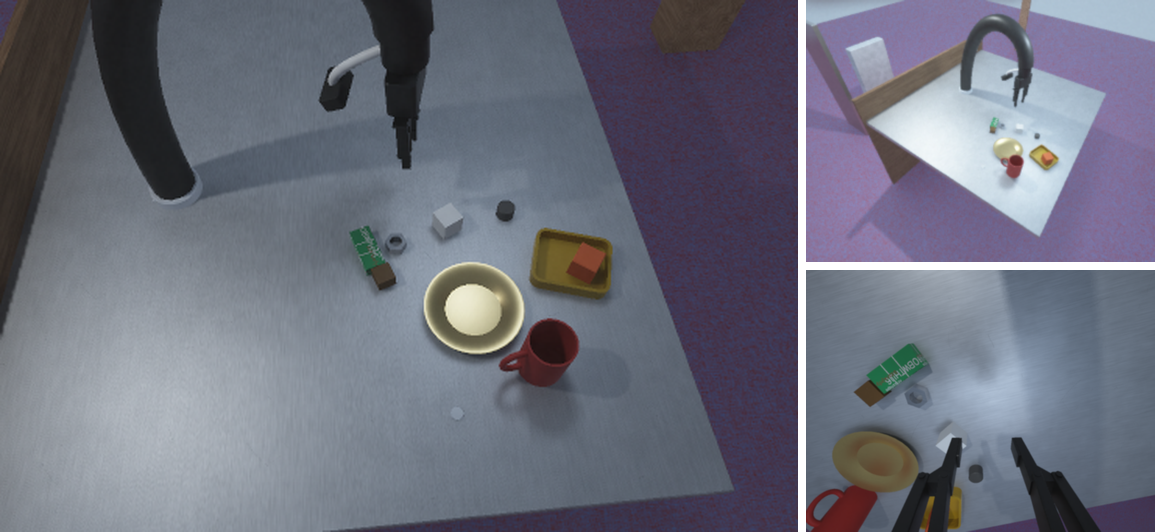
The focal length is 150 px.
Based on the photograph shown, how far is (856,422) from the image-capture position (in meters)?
0.27

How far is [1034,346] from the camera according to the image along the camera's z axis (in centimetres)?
22.9

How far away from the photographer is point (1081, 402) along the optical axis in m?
0.27

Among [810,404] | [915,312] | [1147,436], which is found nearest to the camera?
[915,312]

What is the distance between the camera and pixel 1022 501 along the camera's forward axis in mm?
376

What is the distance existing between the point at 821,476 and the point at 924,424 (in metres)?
0.27

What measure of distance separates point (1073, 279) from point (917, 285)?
20.8 centimetres

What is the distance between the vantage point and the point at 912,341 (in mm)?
219

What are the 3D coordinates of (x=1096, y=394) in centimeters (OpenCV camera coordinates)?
(20.8, -1.1, 26.5)

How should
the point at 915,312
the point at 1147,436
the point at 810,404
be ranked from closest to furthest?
the point at 915,312 < the point at 810,404 < the point at 1147,436

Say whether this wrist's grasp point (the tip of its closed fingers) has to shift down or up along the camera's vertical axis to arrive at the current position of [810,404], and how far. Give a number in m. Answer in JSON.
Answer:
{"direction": "up", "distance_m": 0.036}

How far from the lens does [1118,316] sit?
21.7 centimetres

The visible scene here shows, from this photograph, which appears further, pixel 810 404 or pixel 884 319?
pixel 810 404

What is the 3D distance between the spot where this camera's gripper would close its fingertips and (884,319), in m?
0.22

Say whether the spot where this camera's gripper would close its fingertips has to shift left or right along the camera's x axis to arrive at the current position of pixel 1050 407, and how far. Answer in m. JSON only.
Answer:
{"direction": "right", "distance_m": 0.123}

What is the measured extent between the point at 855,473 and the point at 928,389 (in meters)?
0.24

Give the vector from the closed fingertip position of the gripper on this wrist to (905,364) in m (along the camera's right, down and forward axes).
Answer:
(-0.113, -0.094, 0.064)

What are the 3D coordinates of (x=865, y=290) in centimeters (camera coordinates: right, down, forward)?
(-15.0, -14.4, 19.2)

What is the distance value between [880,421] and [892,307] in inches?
7.50

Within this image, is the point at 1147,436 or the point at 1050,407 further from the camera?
the point at 1147,436

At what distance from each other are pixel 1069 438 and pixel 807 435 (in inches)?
19.78

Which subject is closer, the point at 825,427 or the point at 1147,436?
the point at 825,427

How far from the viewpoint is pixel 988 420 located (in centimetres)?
27.7

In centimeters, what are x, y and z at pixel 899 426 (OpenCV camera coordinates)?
(-15.0, 4.8, 27.5)

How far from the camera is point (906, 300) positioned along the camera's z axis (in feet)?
0.65

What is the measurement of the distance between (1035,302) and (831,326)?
28.8 cm

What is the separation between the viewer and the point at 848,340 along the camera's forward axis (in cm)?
21.5
